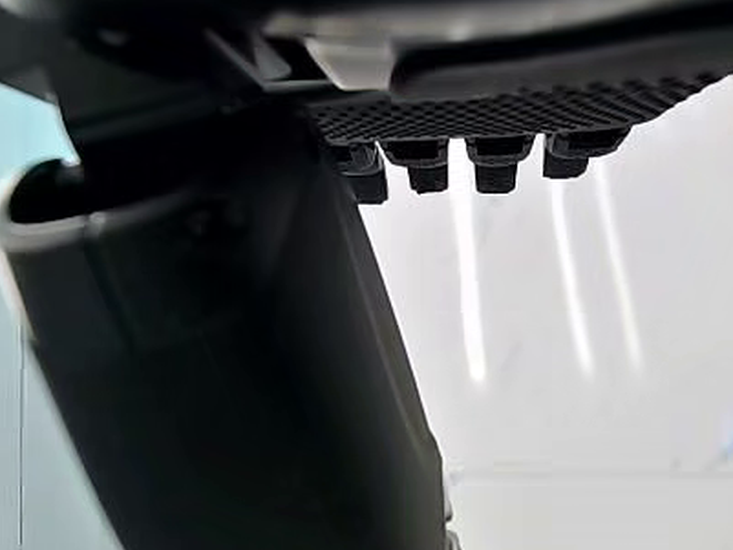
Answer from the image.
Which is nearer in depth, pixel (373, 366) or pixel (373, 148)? pixel (373, 366)
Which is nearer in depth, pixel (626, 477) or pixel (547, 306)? pixel (626, 477)
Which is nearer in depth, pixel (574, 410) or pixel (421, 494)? pixel (421, 494)
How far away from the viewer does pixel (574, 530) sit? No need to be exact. 722 millimetres
